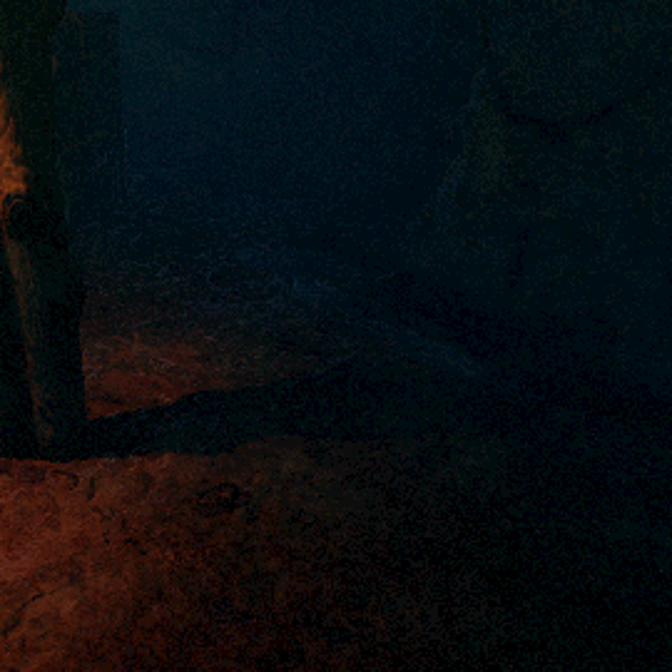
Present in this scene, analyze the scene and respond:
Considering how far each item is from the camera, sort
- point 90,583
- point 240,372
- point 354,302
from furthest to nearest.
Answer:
1. point 354,302
2. point 240,372
3. point 90,583

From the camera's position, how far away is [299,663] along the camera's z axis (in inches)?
115

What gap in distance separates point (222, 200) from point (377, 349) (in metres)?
4.06

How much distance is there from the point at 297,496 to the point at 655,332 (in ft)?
10.2

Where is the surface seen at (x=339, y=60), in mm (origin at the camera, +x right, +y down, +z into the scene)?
(-65, -2637, 8739)

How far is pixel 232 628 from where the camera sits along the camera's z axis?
3.03m

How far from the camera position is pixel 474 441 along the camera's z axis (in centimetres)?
458

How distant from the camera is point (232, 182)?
9.33 meters

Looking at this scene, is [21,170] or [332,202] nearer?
[21,170]

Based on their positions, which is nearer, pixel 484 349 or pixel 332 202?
pixel 484 349

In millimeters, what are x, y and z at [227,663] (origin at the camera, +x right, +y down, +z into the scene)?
(-396, 1233, 2840)

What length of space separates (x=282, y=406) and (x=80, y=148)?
3.70 meters

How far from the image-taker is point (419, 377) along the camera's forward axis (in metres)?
5.15

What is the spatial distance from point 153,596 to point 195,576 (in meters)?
0.23

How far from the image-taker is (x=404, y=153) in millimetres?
8652

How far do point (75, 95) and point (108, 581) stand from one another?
207 inches

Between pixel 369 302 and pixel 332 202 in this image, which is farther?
pixel 332 202

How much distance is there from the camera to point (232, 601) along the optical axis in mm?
3161

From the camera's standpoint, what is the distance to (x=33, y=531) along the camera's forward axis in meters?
3.38

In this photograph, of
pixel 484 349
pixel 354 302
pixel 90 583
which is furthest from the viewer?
pixel 354 302

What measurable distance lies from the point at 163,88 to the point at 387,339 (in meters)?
5.58

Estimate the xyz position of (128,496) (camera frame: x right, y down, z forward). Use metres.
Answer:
(-1.01, 0.78, 3.73)

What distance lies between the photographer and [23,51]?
3247 mm
